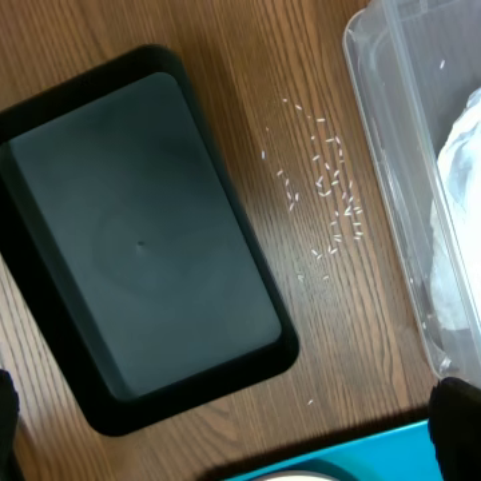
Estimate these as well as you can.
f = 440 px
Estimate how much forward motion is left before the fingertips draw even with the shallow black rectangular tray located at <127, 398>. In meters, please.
Roughly 0.219 m ahead of the tips.
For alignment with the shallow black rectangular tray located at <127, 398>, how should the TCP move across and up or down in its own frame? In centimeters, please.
Move 8.9 cm to the left and 22.9 cm down.
